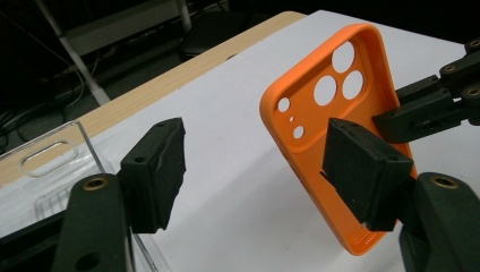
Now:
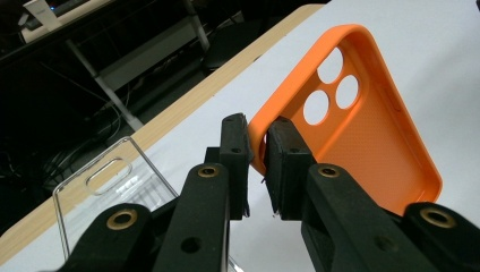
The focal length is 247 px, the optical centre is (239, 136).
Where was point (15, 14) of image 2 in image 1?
out of view
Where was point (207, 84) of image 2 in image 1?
[176, 74]
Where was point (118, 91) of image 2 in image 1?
[85, 56]
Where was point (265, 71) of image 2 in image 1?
[235, 73]
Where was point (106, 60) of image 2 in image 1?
[76, 20]
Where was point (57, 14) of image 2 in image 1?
out of view
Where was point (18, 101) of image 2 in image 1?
out of view
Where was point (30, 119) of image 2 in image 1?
out of view
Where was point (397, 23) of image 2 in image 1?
hidden
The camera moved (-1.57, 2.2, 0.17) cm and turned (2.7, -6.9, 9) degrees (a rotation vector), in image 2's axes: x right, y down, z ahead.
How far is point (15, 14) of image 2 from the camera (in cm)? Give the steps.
In image 1: out of view, so can't triangulate
Depth by eye ≈ 121.4 cm
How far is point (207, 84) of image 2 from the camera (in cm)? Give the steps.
In image 1: (176, 74)
Lens distortion: small
Without the rotation = (176, 74) rotated by (-2.7, 6.9, -9) degrees = (200, 95)
Parallax in y = 95 − 84 = 11 px
Pixels from centre = 95 − 136 = -41 px
Depth = (focal length × move down − pixels from centre × move ahead) ÷ parallax = (247 × 2.2 − (-41) × 0.17) ÷ 11 = (543.4 − (-6.97)) ÷ 11 = 550.37 ÷ 11 = 50.0 cm
